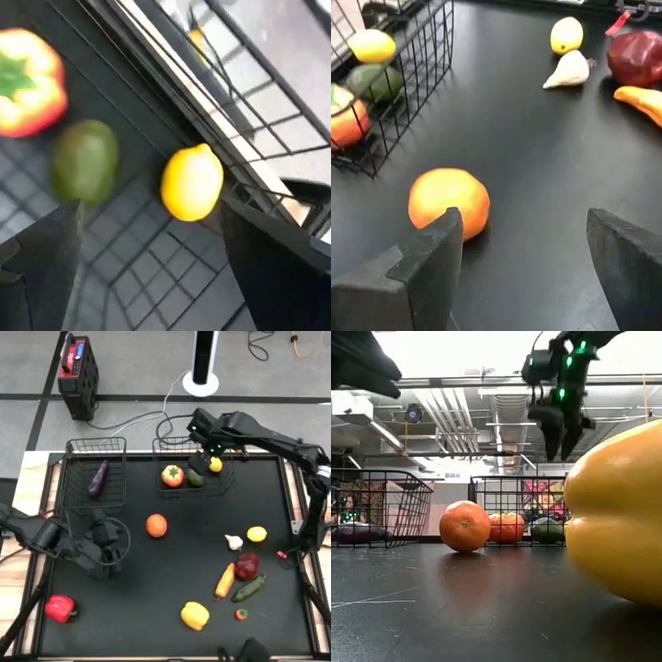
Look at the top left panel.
Query: Relative to where the hand is now, is the lemon seen at (192, 182) left or right?
Result: Right
Query: What depth does the camera see the lemon seen at (192, 182) at?
Result: 263 millimetres
